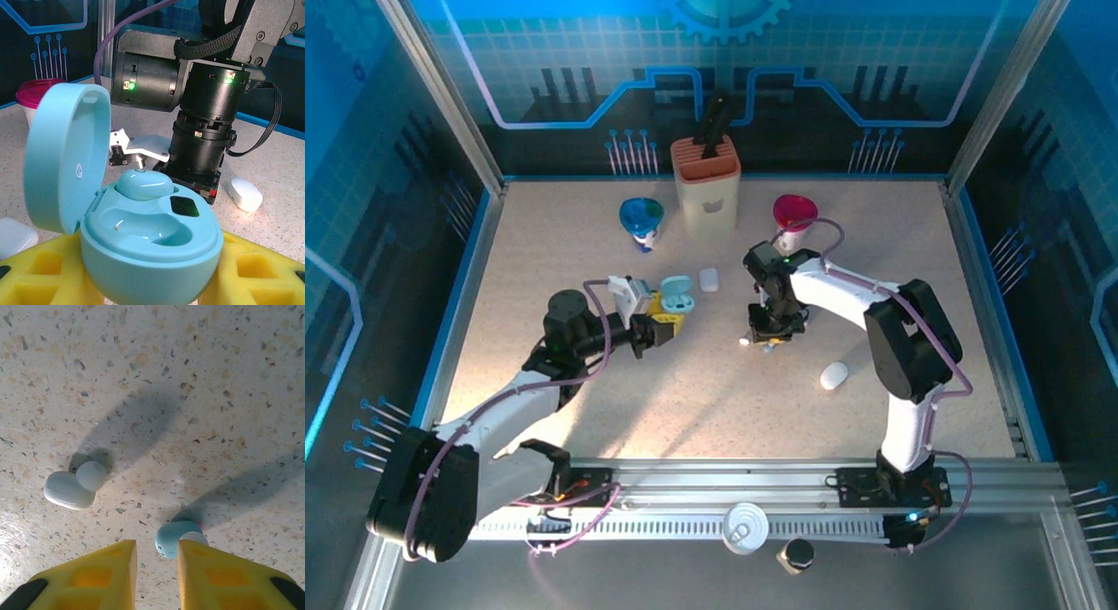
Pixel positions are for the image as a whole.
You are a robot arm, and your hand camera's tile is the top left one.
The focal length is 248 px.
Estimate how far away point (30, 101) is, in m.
0.389
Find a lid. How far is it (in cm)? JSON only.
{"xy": [59, 159], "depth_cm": 5.6}
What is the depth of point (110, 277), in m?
0.059
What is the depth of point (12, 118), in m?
0.536
